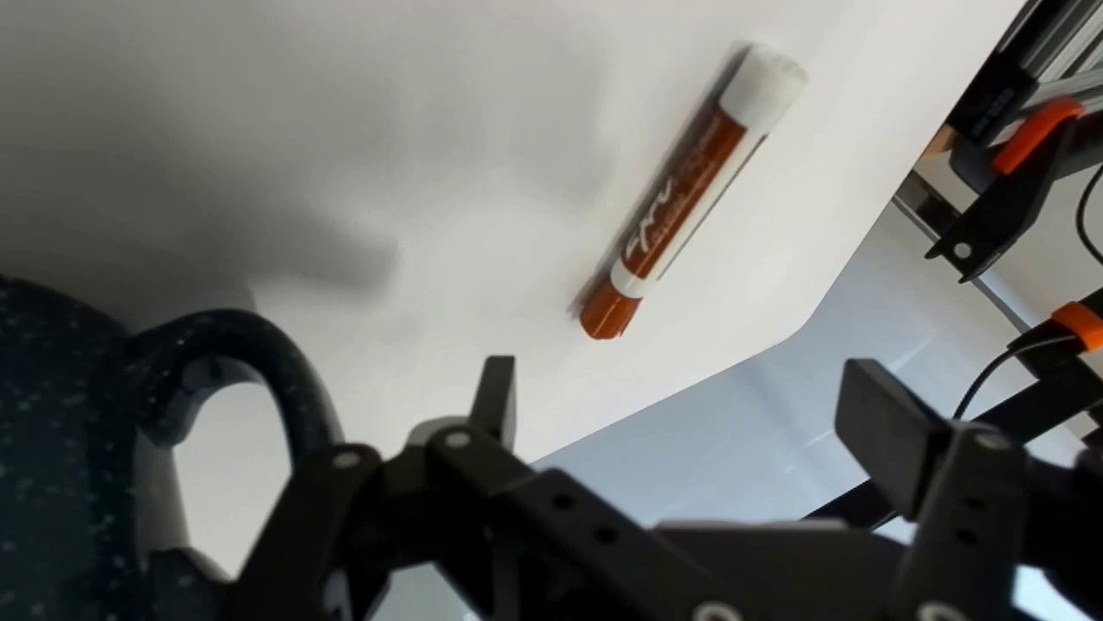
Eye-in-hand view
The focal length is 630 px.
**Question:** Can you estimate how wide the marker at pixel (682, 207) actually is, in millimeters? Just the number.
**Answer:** 17

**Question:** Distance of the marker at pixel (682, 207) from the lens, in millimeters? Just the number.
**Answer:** 203

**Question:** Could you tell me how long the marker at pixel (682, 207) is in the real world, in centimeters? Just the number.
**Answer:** 11.7

